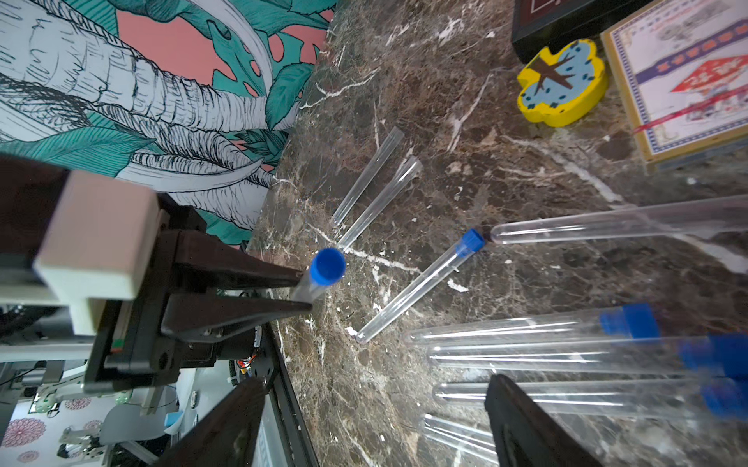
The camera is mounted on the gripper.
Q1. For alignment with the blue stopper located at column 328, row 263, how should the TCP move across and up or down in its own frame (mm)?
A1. In the tool frame, pointing the fingers straight at the blue stopper located at column 328, row 263 calls for a shift of 21 millimetres to the left and 23 millimetres up.

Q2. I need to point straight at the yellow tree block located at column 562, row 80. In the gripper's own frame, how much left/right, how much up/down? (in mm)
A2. The in-plane displacement from the gripper axis to the yellow tree block located at column 562, row 80 amounts to 127 millimetres to the right and 99 millimetres up.

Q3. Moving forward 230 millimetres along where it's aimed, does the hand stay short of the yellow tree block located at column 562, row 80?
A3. No.

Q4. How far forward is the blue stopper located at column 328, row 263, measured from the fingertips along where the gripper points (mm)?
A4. The fingertips would draw level with the blue stopper located at column 328, row 263 after a forward move of 43 millimetres.

